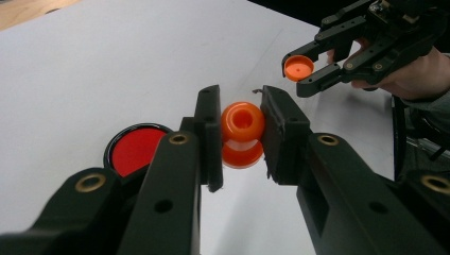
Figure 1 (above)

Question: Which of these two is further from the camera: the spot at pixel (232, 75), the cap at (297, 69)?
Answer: the spot at pixel (232, 75)

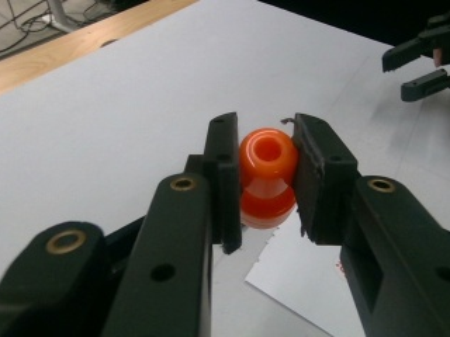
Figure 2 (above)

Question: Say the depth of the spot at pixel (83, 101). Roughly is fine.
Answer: 13 inches

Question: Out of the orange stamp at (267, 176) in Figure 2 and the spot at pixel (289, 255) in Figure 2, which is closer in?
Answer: the orange stamp at (267, 176) in Figure 2

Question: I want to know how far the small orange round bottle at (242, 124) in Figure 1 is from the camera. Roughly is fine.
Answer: 4 inches

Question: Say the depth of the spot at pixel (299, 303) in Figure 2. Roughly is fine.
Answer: 8 inches

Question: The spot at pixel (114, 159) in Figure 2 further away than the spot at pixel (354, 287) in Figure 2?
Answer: yep

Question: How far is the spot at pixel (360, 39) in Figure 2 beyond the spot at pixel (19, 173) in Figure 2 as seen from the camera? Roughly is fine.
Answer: 8 inches

